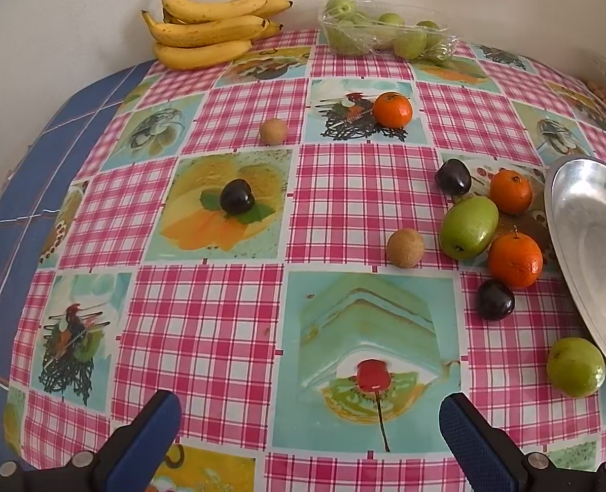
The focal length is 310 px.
Which of point (244, 38) or point (531, 300) is the shorter distance from the camera?
point (531, 300)
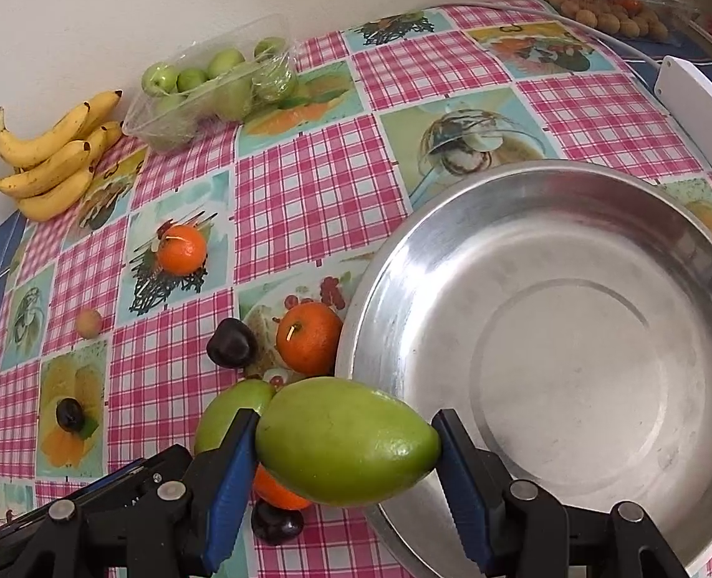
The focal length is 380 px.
Which of point (572, 151) or point (101, 329) is the shorter distance from the camera?
point (572, 151)
